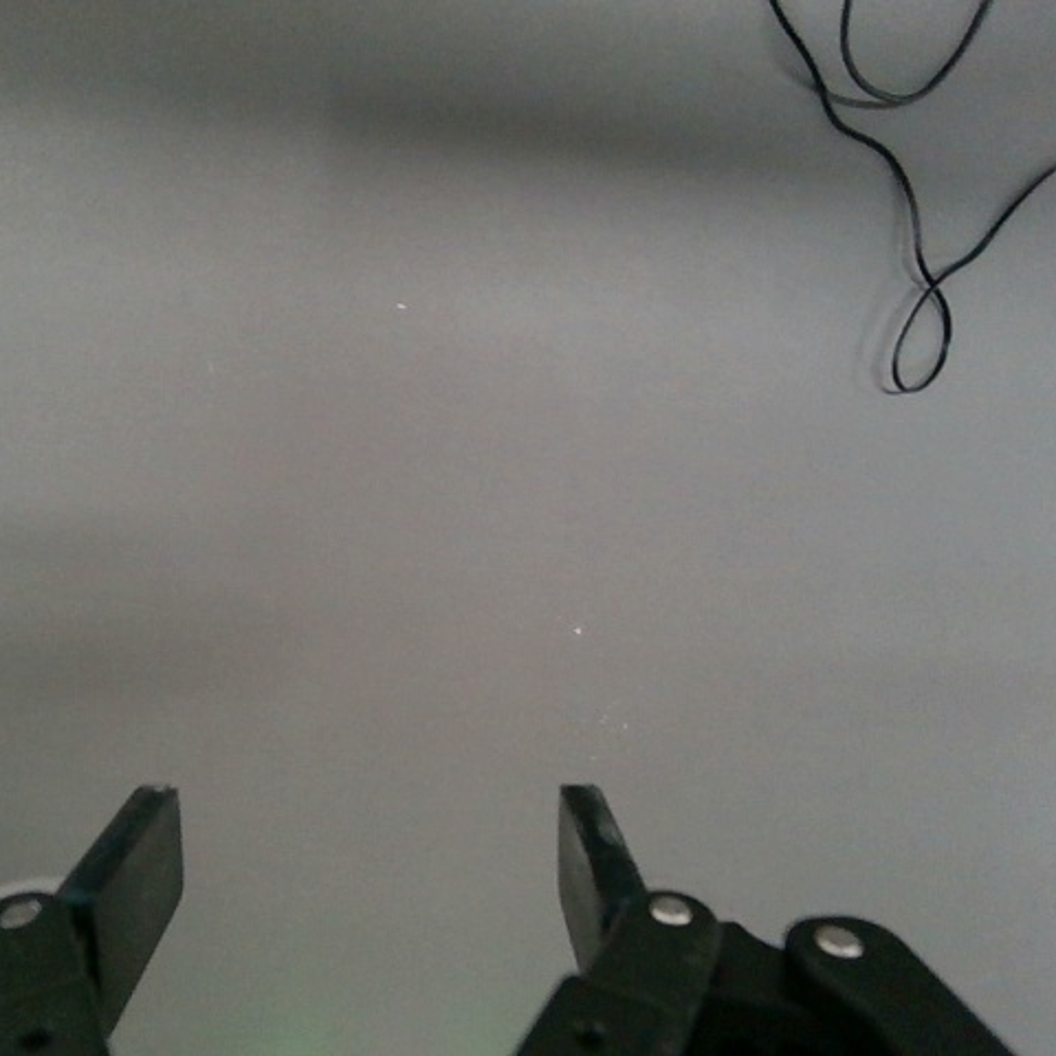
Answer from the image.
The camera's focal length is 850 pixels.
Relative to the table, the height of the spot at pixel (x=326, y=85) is 0.0 inches.
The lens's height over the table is 22.3 inches.
